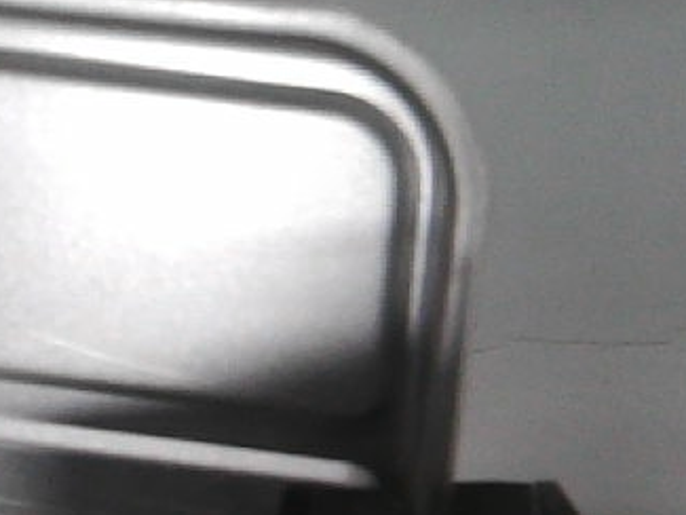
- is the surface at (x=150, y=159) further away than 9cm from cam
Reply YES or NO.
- YES.
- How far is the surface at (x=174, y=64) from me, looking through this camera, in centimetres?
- Approx. 12.2cm.
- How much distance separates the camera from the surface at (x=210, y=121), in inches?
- Approx. 4.9in.
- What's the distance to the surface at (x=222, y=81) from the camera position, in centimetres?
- Approx. 12.2cm.
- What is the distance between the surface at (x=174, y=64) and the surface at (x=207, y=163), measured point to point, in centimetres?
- Approx. 1.2cm.
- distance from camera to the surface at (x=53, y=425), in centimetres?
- Approx. 13.7cm.
